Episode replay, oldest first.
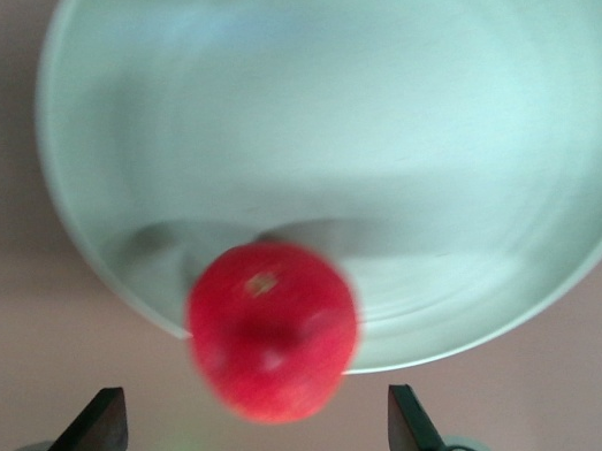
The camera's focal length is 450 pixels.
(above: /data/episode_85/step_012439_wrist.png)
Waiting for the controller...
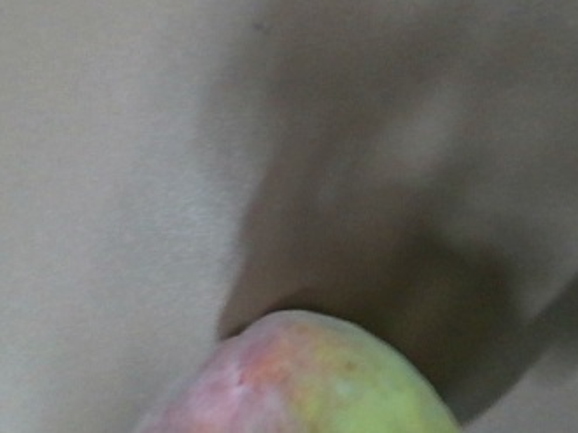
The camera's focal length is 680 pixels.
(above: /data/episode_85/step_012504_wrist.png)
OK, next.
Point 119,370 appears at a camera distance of 19.4 centimetres.
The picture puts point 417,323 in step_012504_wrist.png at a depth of 15.9 centimetres.
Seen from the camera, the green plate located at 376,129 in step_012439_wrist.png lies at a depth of 18.2 centimetres.
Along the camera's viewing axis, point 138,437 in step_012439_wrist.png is 34.0 centimetres out.
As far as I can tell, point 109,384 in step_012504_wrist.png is 19.8 centimetres from the camera.
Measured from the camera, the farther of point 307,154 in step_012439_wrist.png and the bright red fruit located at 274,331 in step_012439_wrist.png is point 307,154 in step_012439_wrist.png.
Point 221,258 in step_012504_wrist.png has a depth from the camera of 16.7 centimetres.
